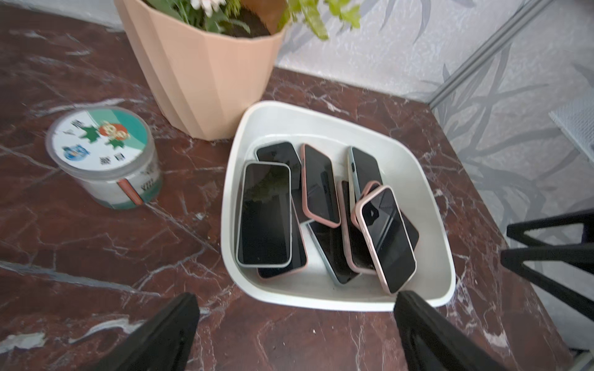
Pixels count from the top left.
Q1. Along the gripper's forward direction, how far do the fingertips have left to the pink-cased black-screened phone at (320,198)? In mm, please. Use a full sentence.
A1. The fingertips would come level with the pink-cased black-screened phone at (320,198) after a forward move of 231 mm.

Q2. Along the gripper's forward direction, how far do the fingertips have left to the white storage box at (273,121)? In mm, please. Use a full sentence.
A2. The fingertips would come level with the white storage box at (273,121) after a forward move of 313 mm.

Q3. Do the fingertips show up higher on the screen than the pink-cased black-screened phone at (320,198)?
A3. No.

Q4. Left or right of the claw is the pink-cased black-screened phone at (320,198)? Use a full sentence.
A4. Horizontally, the pink-cased black-screened phone at (320,198) is offset from the gripper to the right.

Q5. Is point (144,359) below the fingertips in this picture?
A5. Yes.

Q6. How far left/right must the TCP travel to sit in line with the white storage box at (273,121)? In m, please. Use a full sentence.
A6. To line the gripper up with the white storage box at (273,121), it needs to move 0.04 m left.

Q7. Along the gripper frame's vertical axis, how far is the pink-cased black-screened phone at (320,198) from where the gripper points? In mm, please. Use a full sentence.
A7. For the arm to point straight at the pink-cased black-screened phone at (320,198), its up/down shift in the gripper's own frame is 85 mm down.

